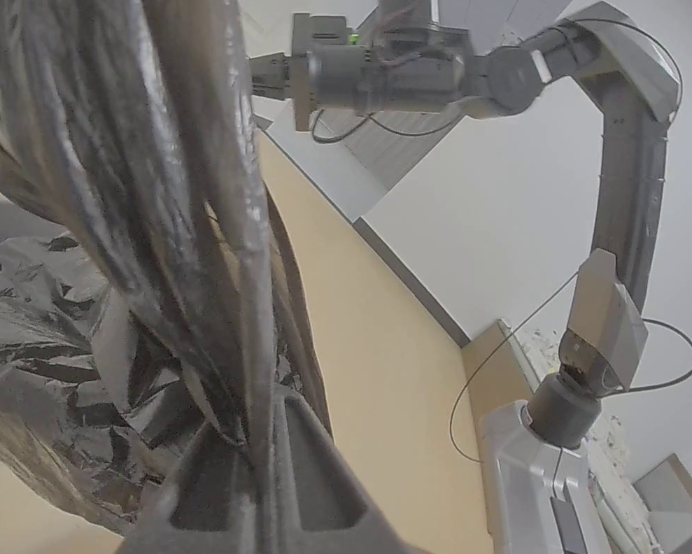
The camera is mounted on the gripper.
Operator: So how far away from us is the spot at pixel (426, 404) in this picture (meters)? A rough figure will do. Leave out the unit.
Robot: 1.4
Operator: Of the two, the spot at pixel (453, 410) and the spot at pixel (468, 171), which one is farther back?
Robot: spot at pixel (468, 171)
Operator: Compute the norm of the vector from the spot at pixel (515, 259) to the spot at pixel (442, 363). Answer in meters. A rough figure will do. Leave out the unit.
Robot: 0.8
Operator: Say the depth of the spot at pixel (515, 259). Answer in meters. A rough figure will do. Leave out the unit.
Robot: 2.2
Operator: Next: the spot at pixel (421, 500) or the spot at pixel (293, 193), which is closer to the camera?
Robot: spot at pixel (421, 500)
